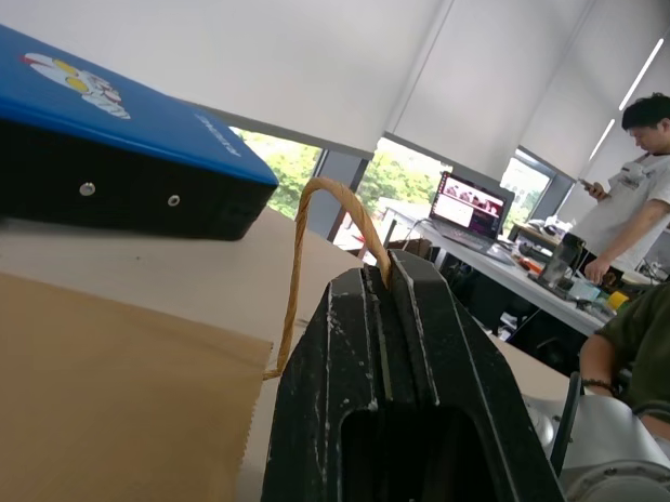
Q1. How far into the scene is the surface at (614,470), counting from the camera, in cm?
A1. Maybe 20.7 centimetres.

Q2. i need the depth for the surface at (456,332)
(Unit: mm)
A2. I'd say 65 millimetres.

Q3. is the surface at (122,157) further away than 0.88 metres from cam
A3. No.

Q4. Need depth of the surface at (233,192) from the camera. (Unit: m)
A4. I'd estimate 0.485 metres.

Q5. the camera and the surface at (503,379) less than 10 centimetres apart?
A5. Yes.

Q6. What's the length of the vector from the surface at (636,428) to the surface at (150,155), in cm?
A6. Around 40.9 centimetres.

